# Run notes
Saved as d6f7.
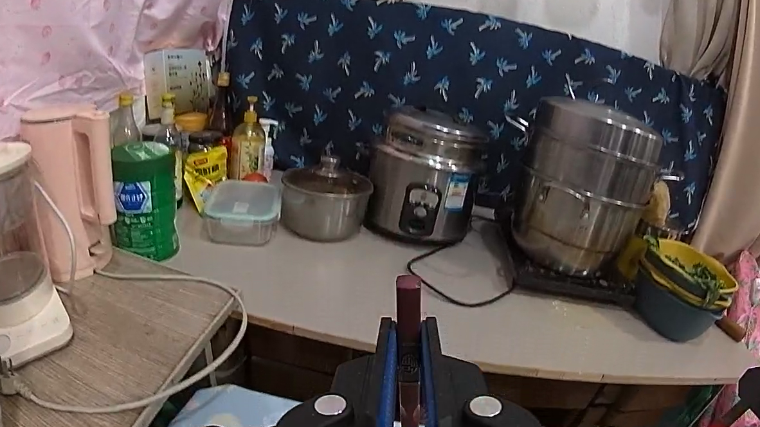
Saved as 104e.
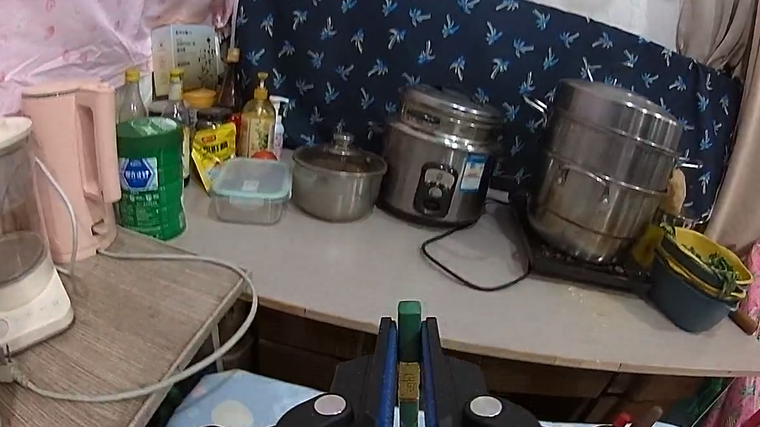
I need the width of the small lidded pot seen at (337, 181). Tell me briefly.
Probably around 17.7 cm.

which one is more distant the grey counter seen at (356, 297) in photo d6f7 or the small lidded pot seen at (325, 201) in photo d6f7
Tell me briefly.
Probably the small lidded pot.

